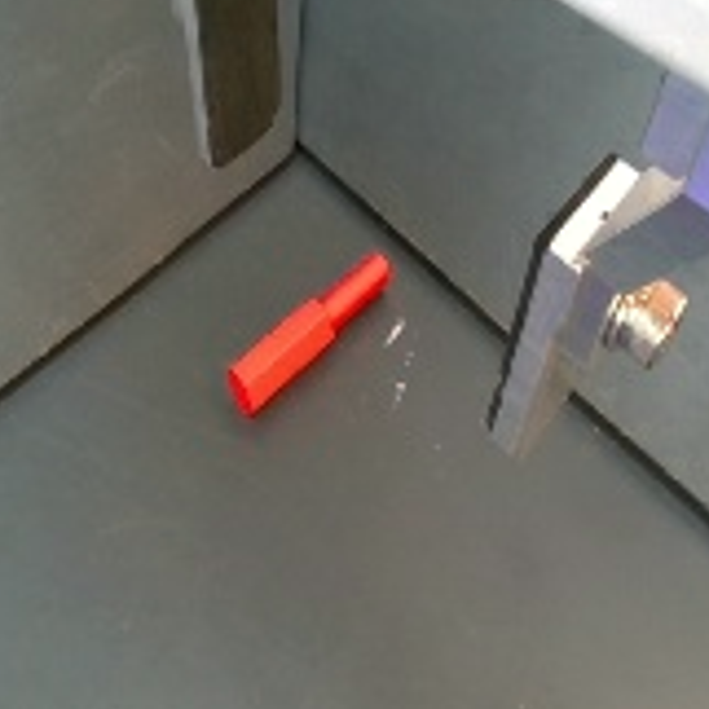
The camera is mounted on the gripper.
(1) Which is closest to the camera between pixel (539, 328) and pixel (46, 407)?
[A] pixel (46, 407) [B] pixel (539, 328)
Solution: [B]
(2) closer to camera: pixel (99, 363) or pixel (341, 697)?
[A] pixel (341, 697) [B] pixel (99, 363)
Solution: [A]
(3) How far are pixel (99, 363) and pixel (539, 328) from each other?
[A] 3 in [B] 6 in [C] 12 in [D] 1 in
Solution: [C]
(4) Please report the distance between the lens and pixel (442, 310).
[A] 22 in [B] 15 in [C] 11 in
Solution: [B]
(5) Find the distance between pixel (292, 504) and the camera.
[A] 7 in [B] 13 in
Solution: [B]
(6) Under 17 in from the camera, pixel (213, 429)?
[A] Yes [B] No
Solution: [A]
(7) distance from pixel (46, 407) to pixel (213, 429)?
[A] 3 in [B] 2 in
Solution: [A]
